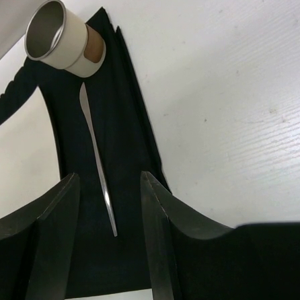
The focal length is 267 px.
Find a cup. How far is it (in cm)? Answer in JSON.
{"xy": [64, 37], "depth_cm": 30.0}
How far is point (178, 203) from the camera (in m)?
0.095
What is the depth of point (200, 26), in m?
0.287
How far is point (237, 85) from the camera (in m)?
0.254
